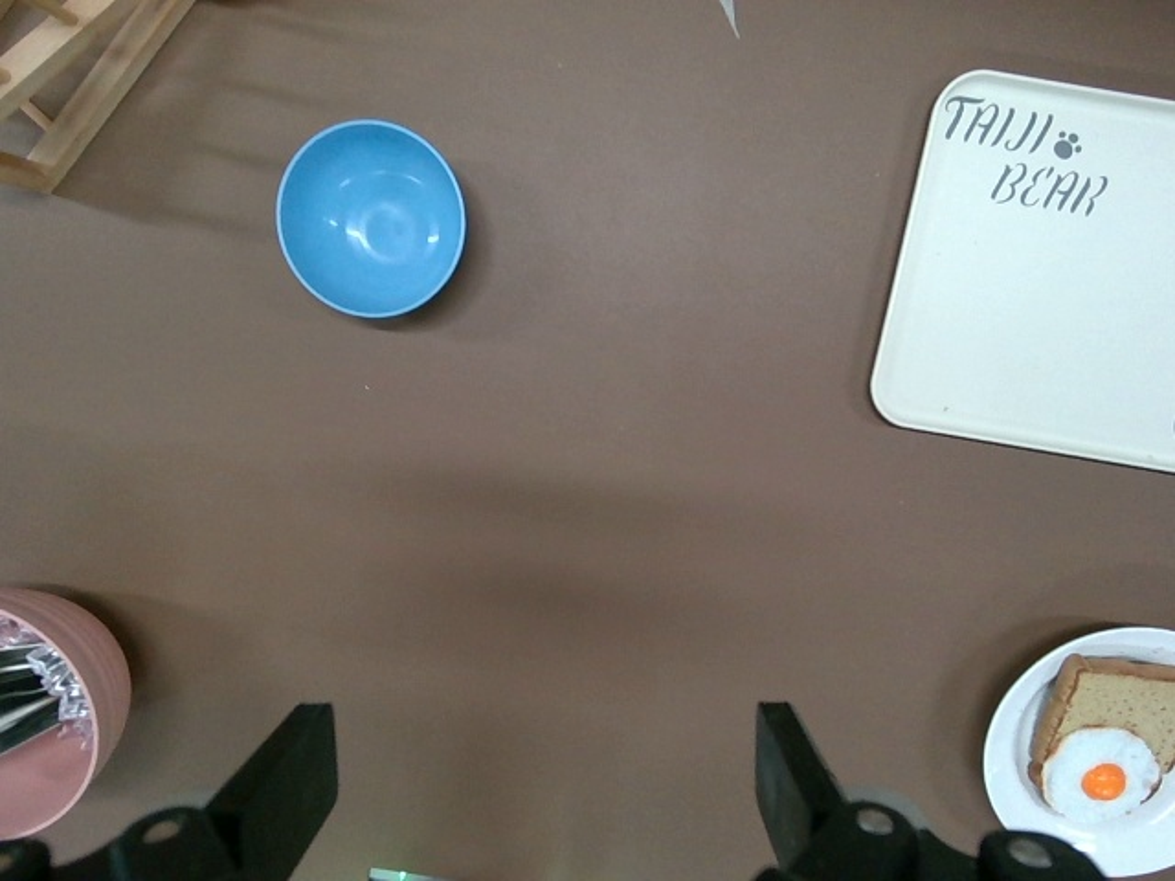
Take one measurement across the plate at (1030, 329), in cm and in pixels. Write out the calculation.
Real size ~ 26.8 cm
Edge pixels: (1019, 447), (1079, 86)
Size in the image = sqrt((1079 - 1019)**2 + (447 - 86)**2) = 366 px
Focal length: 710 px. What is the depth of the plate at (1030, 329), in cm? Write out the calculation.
Distance = focal length * real size / size in the image = 710 * 26.8 / 366 = 52.0 cm
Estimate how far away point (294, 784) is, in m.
0.13
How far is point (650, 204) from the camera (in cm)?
54.2
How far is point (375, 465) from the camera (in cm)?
58.1
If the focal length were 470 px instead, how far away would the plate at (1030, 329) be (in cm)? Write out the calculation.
Distance = focal length * real size / size in the image = 470 * 26.8 / 366 = 34.4 cm
